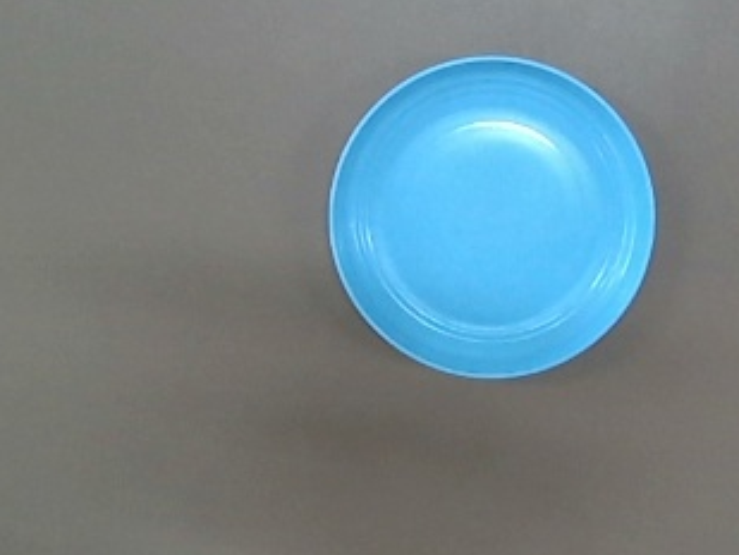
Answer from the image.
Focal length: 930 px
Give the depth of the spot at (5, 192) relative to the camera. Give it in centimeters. 61.6
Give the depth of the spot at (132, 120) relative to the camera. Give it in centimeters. 59.7
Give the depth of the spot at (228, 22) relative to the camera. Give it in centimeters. 57.8
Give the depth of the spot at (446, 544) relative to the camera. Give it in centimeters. 62.7
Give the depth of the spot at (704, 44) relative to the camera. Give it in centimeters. 54.6
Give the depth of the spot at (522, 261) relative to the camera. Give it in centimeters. 57.6
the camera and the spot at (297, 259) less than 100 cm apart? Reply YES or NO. YES
